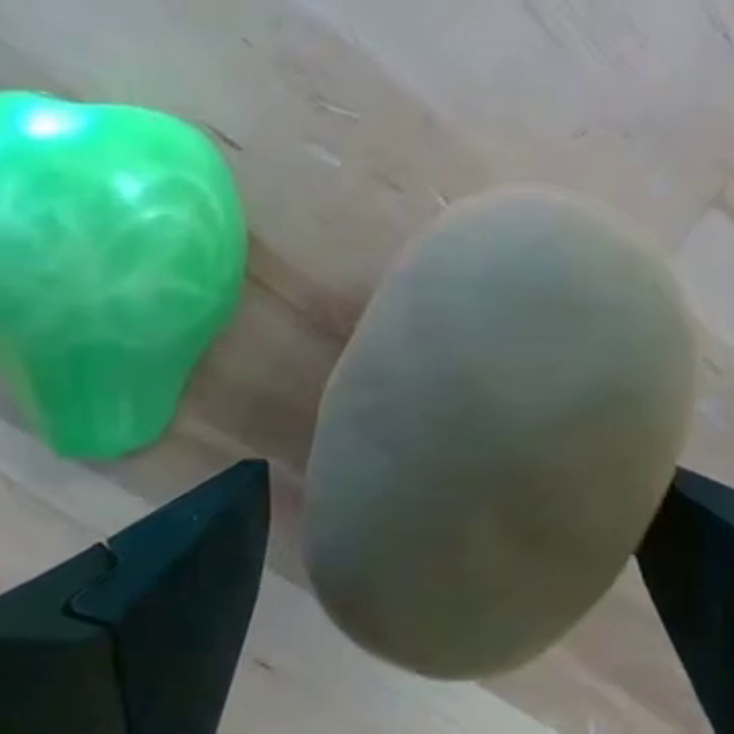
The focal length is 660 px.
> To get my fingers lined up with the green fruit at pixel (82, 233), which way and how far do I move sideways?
0.054m left.
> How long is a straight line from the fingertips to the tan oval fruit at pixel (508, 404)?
About 0.034m.
